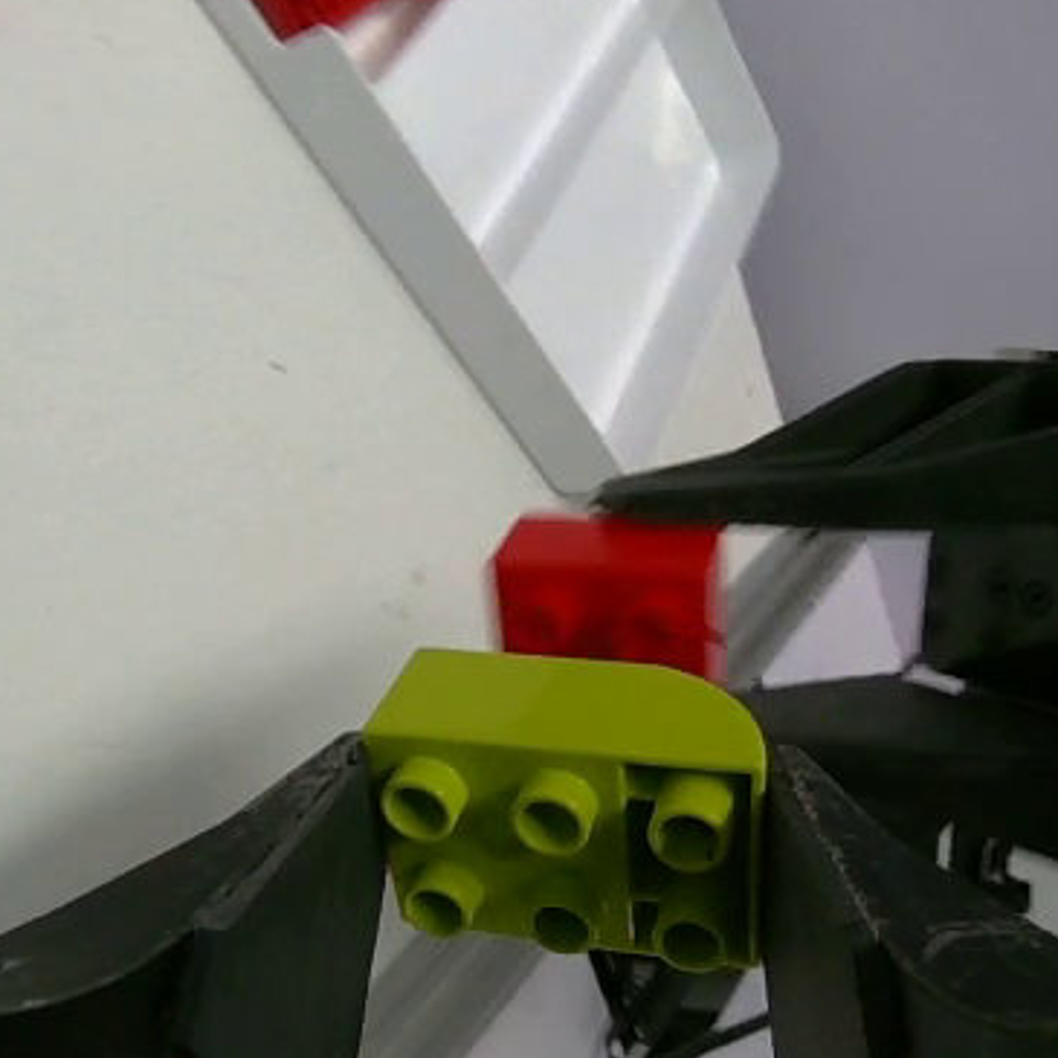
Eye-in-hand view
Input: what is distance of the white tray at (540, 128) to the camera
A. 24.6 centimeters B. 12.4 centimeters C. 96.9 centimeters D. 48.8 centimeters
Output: D
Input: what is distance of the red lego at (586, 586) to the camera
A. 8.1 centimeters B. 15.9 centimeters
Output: B
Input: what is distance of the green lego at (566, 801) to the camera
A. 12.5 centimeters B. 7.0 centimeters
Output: A
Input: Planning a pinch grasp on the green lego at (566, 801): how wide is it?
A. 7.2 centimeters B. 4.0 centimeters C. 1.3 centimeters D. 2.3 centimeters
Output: B
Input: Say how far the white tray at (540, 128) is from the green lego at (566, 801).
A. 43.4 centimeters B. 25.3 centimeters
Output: A
